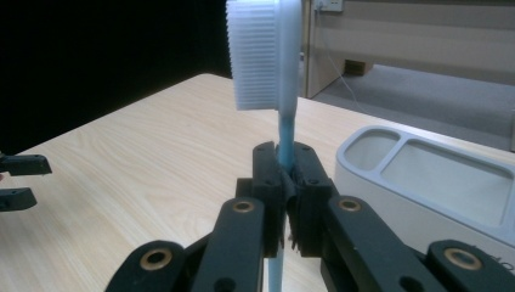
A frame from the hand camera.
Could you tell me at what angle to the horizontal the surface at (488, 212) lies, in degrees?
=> 80
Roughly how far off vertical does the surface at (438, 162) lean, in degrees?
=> 3
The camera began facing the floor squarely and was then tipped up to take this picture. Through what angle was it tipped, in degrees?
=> 54
